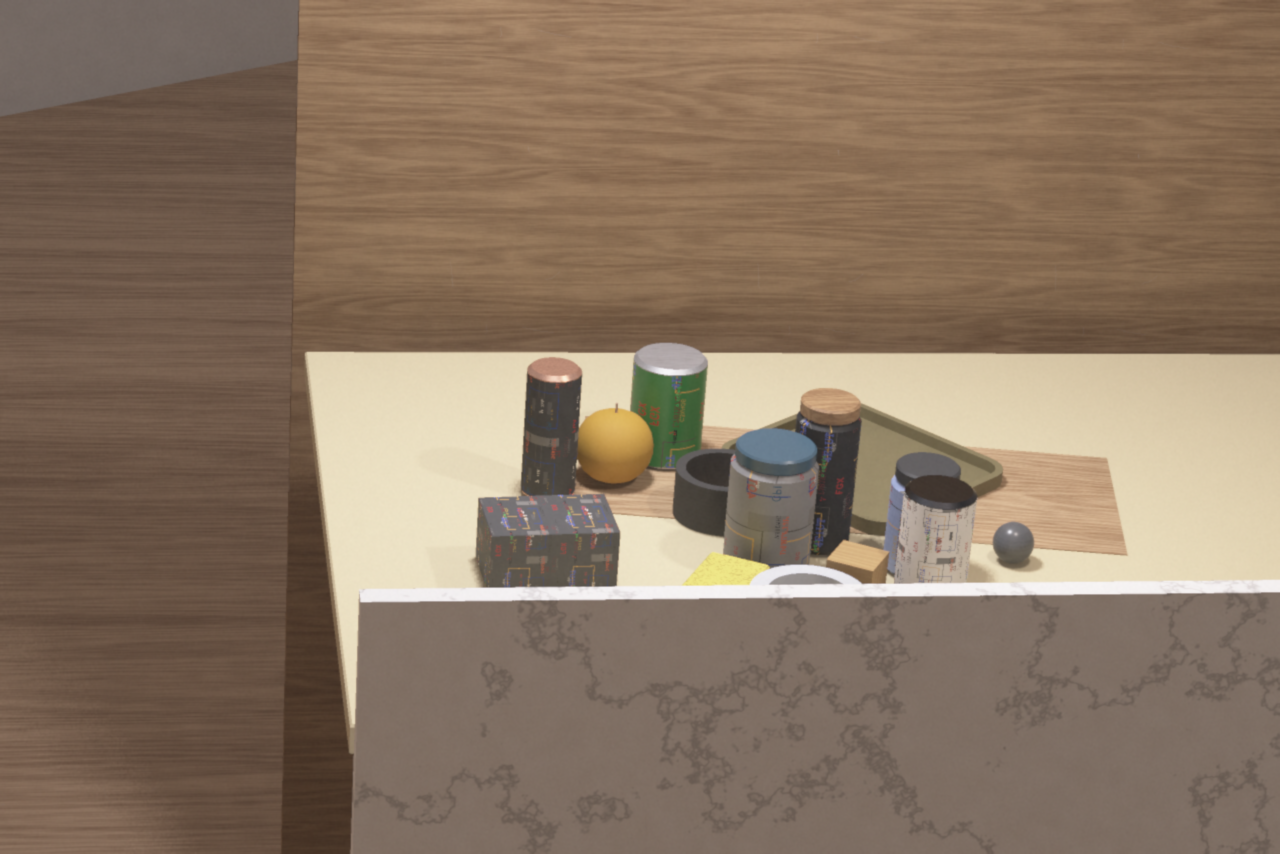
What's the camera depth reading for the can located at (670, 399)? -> The camera sees the can located at (670, 399) at a depth of 3.01 m.
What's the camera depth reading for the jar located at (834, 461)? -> The distance from the camera to the jar located at (834, 461) is 2.86 m.
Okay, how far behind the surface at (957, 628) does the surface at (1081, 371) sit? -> The surface at (1081, 371) is farther from the camera than the surface at (957, 628) by 0.97 m.
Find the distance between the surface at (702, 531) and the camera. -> Seen from the camera, the surface at (702, 531) lies at a depth of 2.93 m.
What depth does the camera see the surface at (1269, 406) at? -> In this image, the depth of the surface at (1269, 406) is roughly 3.30 m.
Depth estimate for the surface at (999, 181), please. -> The surface at (999, 181) has a depth from the camera of 3.37 m.
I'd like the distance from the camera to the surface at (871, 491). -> The surface at (871, 491) lies at roughly 3.03 m from the camera.
